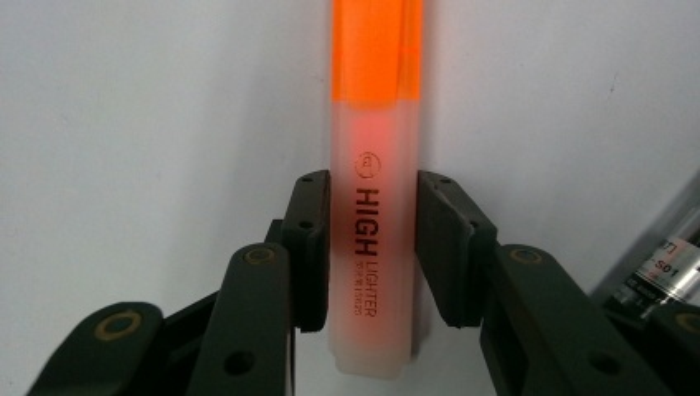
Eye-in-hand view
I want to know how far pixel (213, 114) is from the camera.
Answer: I'd say 0.120 metres.
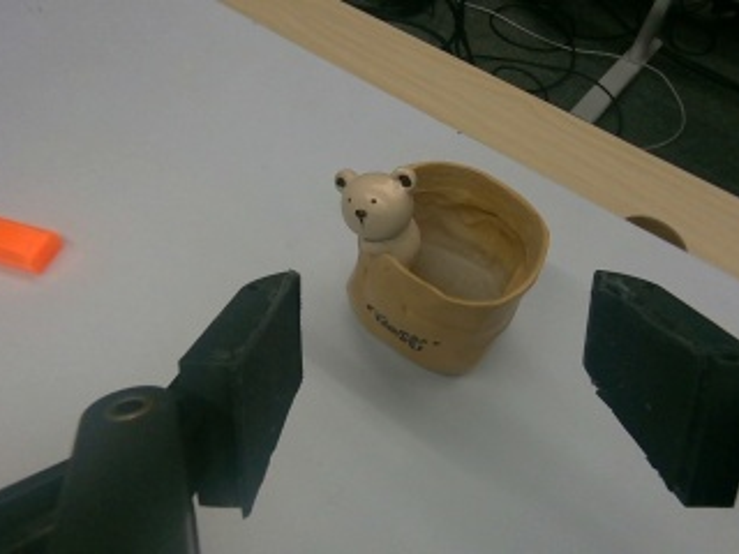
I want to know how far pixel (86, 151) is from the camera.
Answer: I'd say 0.335 metres.
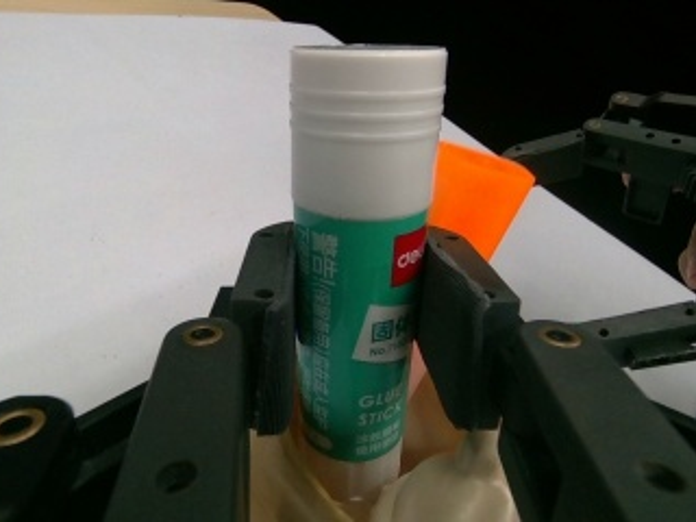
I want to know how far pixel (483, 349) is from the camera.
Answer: I'd say 0.074 metres.
